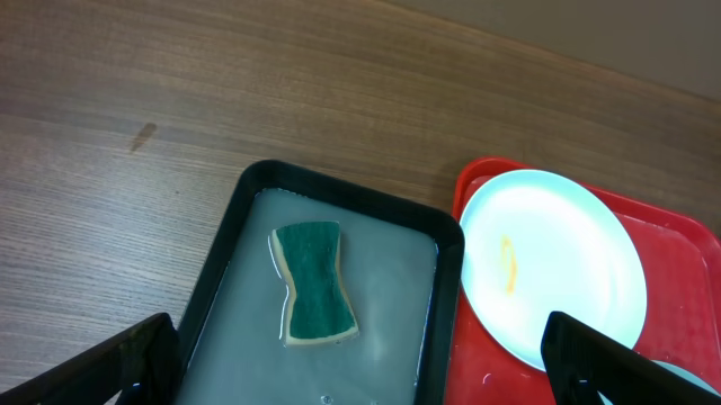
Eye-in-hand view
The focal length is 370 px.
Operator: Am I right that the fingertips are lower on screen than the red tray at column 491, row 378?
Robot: No.
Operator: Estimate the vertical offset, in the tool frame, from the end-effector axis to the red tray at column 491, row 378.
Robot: The gripper should go 7.5 inches down.
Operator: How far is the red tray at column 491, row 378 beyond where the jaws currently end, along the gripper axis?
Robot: I'd say 5.3 inches.
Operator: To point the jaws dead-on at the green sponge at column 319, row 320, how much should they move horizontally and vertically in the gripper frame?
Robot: Move 1.2 inches left and 4.7 inches down.
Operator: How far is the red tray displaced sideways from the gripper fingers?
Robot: Estimate: 4.3 inches right.
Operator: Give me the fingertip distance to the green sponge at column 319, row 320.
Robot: Roughly 7.1 inches.
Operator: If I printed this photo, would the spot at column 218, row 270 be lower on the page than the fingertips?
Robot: No.
